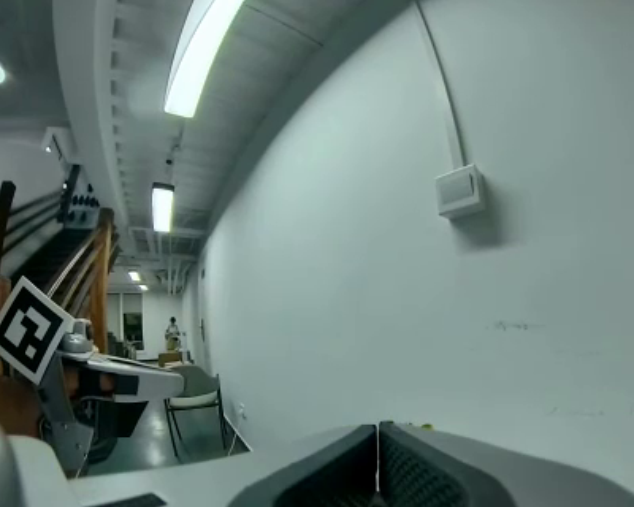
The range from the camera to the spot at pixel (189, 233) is 3233 mm.
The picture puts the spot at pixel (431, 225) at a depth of 488 mm.
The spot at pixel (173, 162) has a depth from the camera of 2177 mm.
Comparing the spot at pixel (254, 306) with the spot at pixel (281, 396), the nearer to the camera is the spot at pixel (281, 396).
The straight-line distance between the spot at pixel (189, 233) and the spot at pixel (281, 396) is 2862 mm.
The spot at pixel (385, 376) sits 522 mm from the camera.
